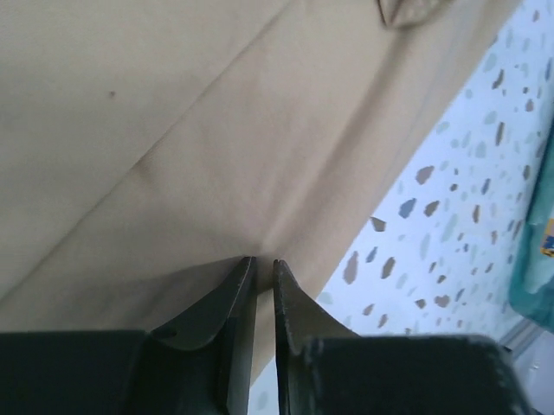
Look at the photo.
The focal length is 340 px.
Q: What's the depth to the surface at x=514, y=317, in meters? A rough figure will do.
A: About 0.46 m.
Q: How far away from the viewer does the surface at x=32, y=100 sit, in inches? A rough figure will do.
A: About 4 in.
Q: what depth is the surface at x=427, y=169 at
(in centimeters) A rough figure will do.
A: About 23 cm.
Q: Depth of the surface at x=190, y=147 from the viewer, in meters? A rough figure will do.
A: About 0.13 m.
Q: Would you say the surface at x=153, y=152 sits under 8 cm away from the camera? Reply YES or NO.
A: NO.
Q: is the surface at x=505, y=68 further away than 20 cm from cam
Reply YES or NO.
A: YES.
